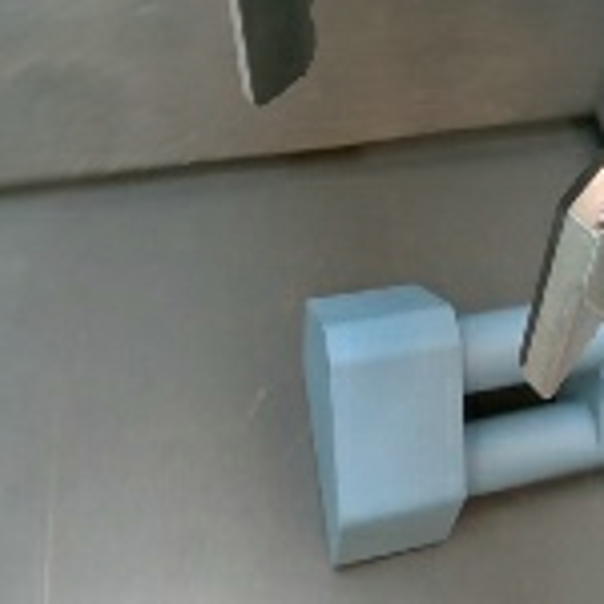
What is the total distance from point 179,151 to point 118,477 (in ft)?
0.368

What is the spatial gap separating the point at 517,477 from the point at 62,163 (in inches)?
8.41

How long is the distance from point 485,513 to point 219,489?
9.6 cm

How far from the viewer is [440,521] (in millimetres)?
200

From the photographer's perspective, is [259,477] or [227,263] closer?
[259,477]

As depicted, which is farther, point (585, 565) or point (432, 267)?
point (432, 267)

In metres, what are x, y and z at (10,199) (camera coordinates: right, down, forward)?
(-0.128, -0.034, 0.292)

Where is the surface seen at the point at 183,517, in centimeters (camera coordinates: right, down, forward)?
(-4.1, 5.7, 22.6)

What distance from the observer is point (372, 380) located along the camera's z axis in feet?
0.598

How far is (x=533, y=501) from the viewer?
0.729 ft

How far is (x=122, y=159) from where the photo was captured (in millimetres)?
287

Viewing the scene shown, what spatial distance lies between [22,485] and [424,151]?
0.200 metres

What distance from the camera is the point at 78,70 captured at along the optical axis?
10.98 inches

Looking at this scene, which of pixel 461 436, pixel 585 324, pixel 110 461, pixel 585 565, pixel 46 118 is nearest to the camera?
pixel 585 324

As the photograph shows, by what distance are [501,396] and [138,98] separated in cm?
18.1

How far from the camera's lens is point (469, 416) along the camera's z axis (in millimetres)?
237

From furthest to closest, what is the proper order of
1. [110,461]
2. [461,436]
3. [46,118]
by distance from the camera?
[46,118]
[110,461]
[461,436]

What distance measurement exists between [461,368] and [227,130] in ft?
0.487

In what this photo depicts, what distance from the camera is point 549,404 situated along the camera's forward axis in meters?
0.238

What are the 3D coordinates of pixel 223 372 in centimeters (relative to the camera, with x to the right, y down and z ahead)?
(-3.0, 2.1, 25.1)

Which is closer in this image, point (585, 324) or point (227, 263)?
point (585, 324)

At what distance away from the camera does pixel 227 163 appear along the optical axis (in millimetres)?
299

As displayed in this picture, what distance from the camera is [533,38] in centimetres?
28.7
